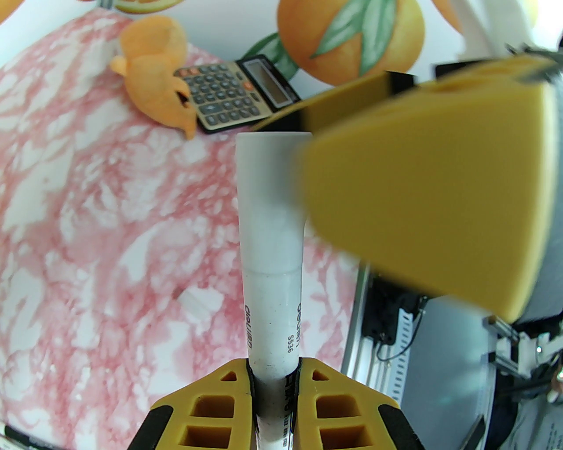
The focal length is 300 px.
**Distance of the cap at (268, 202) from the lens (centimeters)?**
The depth is 6 cm.

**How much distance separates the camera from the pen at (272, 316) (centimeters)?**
It's 7 cm away.

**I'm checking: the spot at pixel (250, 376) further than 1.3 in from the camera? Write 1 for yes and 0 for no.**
1

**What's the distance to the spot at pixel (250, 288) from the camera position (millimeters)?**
67 mm or so.

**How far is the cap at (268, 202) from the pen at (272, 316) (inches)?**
About 1 in apart.

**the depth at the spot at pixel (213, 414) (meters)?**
That's 0.07 m.

